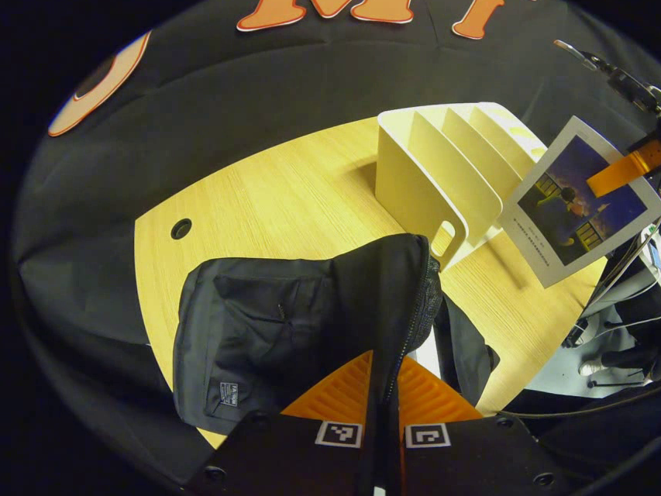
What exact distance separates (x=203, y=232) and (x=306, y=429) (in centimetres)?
51.5

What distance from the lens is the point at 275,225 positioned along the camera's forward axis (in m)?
0.475

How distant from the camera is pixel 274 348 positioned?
0.308m

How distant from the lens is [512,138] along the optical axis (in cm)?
35.3

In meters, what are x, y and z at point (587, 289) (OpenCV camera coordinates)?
(0.587, 0.101, 0.333)

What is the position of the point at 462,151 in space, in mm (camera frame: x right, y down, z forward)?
(247, -223, 404)

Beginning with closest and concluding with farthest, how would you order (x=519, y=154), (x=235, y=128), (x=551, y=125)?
(x=519, y=154), (x=235, y=128), (x=551, y=125)

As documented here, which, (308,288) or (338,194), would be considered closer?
(308,288)

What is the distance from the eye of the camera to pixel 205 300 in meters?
0.327

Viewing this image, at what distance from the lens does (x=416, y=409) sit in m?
0.074

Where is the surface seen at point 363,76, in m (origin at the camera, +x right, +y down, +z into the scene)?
(0.051, -0.493, 0.482)

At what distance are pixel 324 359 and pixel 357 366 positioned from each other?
0.686 feet

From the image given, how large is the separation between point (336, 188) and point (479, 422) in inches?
20.17

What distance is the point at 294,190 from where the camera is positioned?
1.721ft

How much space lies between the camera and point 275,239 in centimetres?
45.8

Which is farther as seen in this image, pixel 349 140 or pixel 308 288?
pixel 349 140

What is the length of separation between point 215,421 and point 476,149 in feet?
2.146

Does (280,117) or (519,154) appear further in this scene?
(280,117)

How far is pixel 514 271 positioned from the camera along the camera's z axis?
0.380m

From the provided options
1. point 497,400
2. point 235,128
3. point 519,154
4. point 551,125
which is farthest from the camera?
point 551,125

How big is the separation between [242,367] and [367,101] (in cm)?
73.7

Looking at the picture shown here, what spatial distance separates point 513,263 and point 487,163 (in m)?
0.230

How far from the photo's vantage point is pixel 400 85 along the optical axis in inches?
21.56
